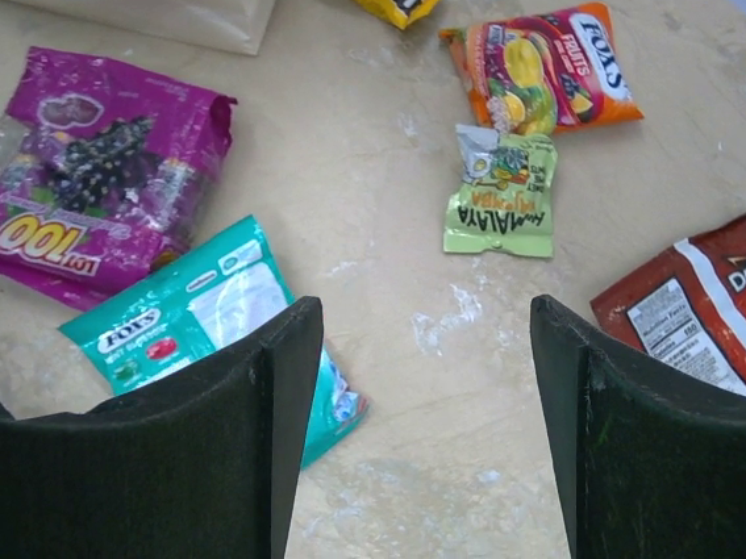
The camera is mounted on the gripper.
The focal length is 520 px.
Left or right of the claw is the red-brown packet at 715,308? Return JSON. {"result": "right"}
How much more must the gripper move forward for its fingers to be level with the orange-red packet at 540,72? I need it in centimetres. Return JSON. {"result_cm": 30}
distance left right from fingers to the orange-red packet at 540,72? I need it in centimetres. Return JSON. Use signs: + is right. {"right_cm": 9}
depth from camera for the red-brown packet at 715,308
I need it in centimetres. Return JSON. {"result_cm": 41}
